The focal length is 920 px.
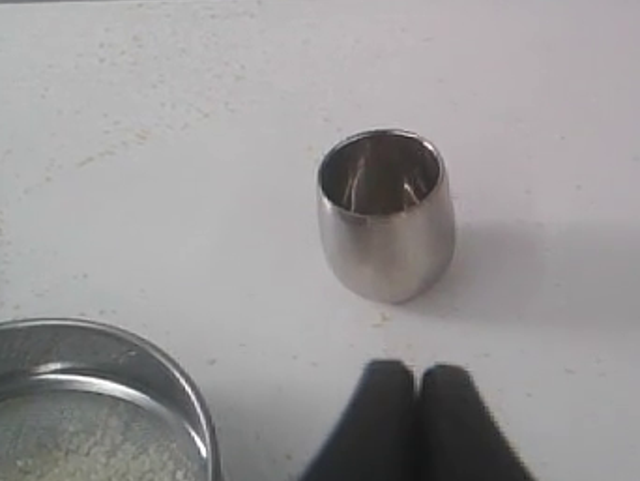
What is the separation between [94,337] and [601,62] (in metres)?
0.385

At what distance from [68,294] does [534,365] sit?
273 mm

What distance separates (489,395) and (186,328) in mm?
174

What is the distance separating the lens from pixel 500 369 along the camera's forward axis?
473 mm

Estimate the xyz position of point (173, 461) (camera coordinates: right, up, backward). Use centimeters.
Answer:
(-7.1, -10.7, -47.0)

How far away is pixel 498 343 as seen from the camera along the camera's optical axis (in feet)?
1.589

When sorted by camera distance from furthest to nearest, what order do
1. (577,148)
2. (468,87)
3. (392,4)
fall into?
(392,4) → (468,87) → (577,148)

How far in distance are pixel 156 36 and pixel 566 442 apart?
0.466 meters

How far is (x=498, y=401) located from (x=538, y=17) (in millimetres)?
340

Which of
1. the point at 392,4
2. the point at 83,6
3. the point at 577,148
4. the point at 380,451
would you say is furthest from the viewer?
the point at 83,6

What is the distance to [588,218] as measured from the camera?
0.534m

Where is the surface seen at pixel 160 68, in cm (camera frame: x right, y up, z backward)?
(-12.0, 13.0, -70.7)

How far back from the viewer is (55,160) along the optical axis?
65.0cm

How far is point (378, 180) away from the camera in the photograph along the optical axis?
1.678ft

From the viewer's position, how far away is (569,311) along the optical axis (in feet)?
1.609

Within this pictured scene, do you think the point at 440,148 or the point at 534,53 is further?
the point at 534,53

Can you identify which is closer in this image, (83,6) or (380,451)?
(380,451)

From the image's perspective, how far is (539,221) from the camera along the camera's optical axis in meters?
0.538

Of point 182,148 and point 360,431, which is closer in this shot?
point 360,431

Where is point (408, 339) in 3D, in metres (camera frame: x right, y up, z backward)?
(0.048, -0.053, -0.496)

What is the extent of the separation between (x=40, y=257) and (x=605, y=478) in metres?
0.357

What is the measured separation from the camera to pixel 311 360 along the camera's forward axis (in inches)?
19.63

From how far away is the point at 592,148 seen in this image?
0.572 m
